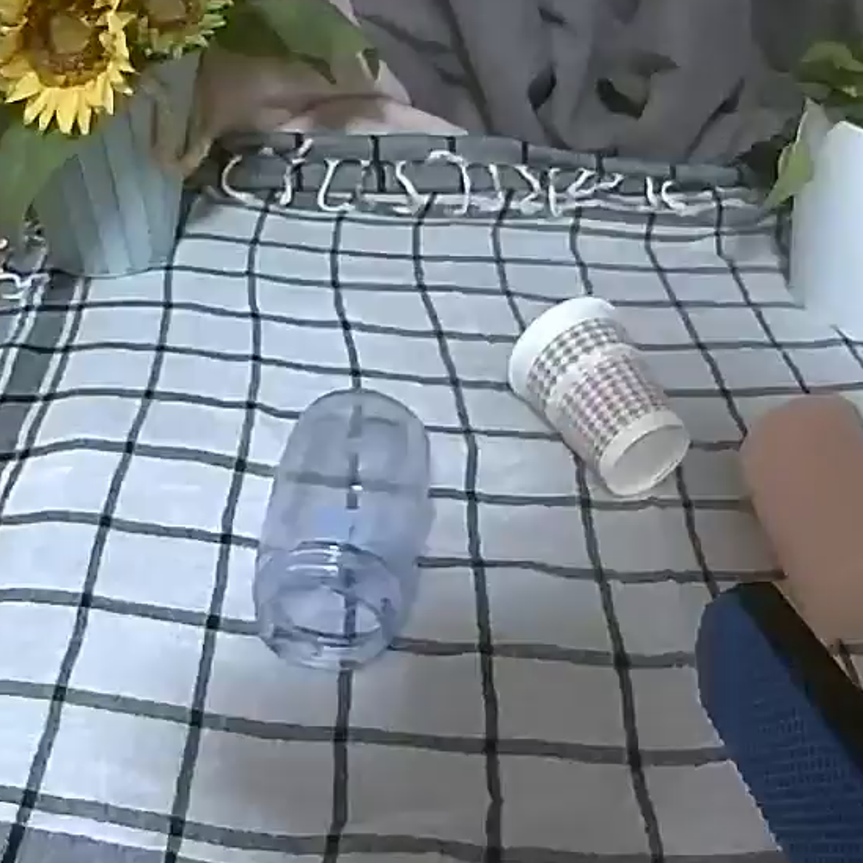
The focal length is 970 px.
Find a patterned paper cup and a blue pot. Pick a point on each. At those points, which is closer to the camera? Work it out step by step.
Patterned paper cup: pixel (596, 395), depth ≈ 48.0 cm
Blue pot: pixel (118, 198), depth ≈ 65.4 cm
Depths: 48.0 < 65.4
Closer to the camera: patterned paper cup
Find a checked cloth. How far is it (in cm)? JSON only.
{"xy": [313, 822], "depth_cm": 32.7}
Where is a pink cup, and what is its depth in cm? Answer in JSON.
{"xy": [840, 516], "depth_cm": 38.9}
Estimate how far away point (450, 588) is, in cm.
43.4
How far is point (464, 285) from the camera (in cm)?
67.8
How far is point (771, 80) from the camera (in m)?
0.739
